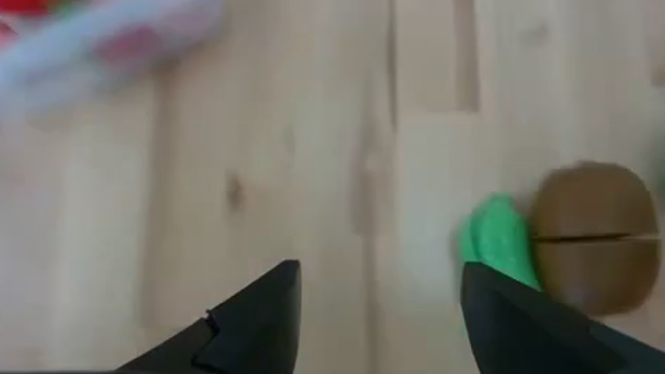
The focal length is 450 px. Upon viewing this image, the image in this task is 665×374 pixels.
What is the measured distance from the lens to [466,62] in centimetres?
25.5

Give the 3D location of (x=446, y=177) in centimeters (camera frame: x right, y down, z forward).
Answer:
(6.1, -0.5, 24.1)

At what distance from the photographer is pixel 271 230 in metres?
0.241

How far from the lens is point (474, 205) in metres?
0.237

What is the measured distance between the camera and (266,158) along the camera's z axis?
0.250 meters

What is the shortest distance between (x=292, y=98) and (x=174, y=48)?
72mm

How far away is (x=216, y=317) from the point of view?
0.074m

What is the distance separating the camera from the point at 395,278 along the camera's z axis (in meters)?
0.231

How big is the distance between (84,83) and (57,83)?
0.77 inches

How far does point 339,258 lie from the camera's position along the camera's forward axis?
0.772ft

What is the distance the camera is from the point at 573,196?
0.195m

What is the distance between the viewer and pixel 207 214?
0.245 metres

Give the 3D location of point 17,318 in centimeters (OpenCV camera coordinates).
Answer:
(-16.8, 7.0, 23.9)

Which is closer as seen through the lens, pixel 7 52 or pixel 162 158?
pixel 7 52

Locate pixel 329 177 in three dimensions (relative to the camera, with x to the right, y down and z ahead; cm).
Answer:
(-0.1, -0.5, 24.5)

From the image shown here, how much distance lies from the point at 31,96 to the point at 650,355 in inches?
10.91

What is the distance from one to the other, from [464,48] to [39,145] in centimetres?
24.9

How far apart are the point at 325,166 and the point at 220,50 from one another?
9.4 cm

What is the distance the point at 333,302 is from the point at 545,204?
4.41 inches

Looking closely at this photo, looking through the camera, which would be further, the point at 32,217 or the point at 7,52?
the point at 32,217
